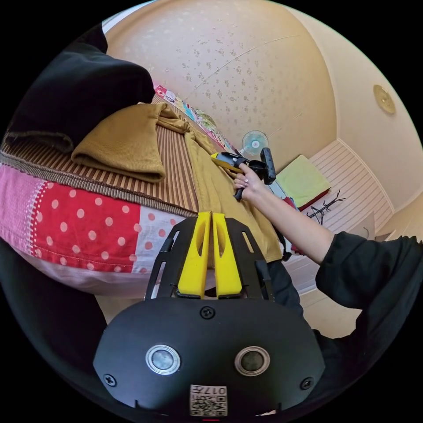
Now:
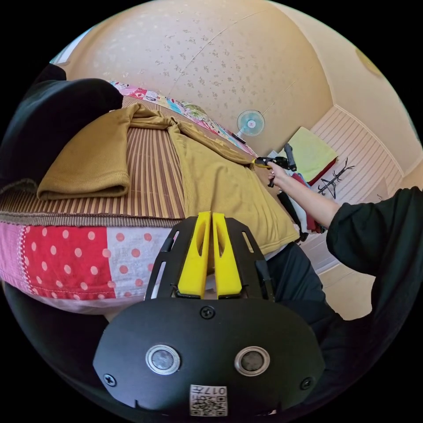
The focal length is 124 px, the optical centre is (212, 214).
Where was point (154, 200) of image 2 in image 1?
[179, 193]
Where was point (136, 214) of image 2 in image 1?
[166, 201]
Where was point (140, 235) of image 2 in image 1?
[167, 218]
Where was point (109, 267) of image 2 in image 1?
[137, 241]
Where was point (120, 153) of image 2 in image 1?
[153, 145]
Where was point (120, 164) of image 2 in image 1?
[156, 156]
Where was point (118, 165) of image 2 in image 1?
[154, 156]
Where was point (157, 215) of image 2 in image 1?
[181, 206]
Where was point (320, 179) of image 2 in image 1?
[310, 207]
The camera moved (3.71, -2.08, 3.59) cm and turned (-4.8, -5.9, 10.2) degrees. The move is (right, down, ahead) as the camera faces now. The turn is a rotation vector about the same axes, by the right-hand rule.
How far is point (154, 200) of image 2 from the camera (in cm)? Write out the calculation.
Same point in image 1: (179, 193)
Lens distortion: small
Without the rotation = (179, 193) rotated by (4.8, 5.9, -10.2) degrees = (188, 188)
Shift in x = 188 - 154 = 34 px
Pixels from centre = 188 - 212 = -24 px
Depth = (focal length × move right - pixels from centre × move ahead) / shift = (124 × 3.71 - (-24) × 3.59) / 34 = (460.04 - (-86.16)) / 34 = 546.2 / 34 = 16.1 cm
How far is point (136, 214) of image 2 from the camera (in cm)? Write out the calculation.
Same point in image 1: (166, 201)
Lens distortion: too large to triangulate
Depth ≈ 12.5 cm
